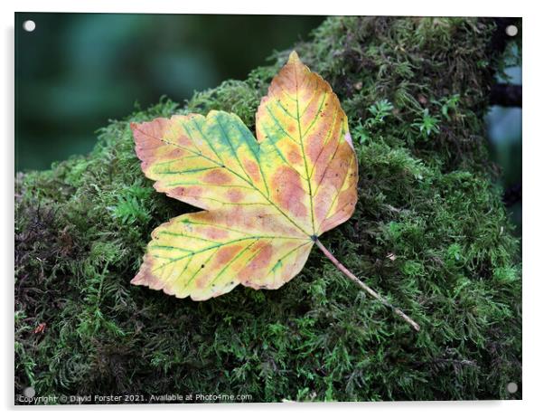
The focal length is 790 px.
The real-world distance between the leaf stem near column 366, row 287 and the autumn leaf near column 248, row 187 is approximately 7 cm.
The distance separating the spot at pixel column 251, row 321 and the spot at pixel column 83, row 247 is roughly 8 cm.
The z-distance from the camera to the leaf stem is 35 cm.
